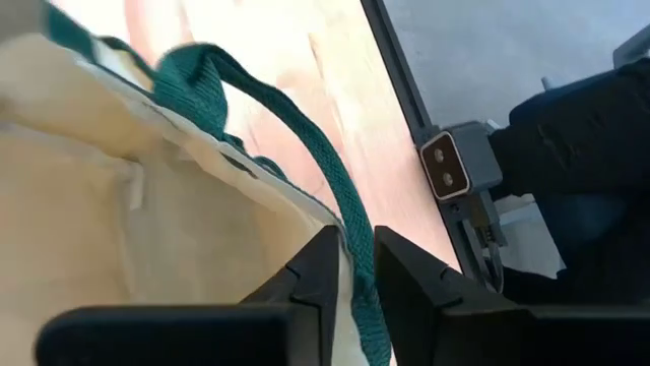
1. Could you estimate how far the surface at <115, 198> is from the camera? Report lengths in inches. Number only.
9.2
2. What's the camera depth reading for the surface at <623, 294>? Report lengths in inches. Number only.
19.6
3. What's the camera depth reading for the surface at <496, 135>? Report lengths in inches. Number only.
25.3
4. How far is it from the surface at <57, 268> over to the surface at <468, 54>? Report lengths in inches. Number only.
54.2
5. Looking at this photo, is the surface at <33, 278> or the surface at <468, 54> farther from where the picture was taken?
surface at <468, 54>
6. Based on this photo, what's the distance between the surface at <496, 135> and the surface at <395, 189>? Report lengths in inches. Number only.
19.0
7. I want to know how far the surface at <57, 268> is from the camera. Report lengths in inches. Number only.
8.7
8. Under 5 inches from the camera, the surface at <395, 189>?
no
